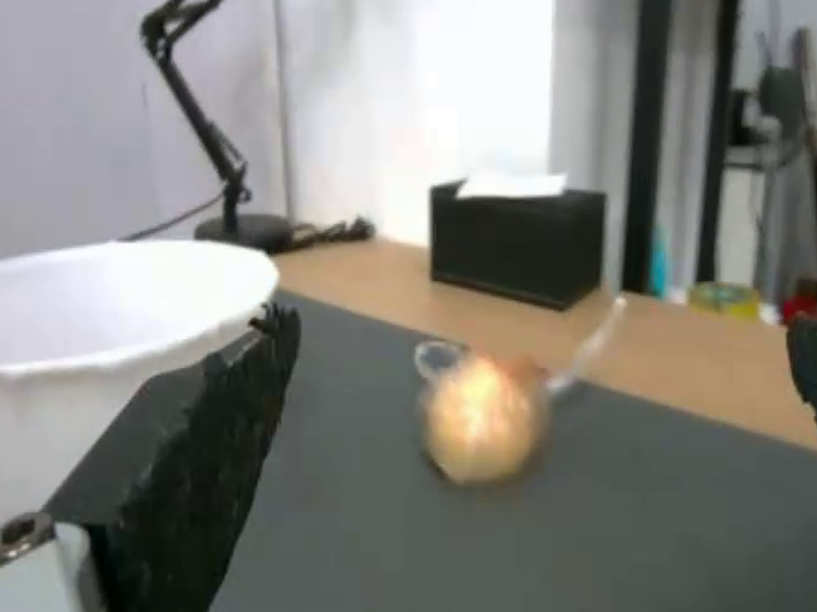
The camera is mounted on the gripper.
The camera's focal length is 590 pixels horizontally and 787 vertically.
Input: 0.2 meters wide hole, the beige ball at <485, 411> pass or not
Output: yes
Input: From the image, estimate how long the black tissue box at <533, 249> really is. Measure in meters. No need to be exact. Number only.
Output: 0.22
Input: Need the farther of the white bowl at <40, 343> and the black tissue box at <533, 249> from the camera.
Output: black tissue box
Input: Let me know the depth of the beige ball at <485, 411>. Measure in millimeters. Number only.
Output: 395
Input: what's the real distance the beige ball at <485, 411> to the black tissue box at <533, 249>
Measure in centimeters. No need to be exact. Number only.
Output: 33
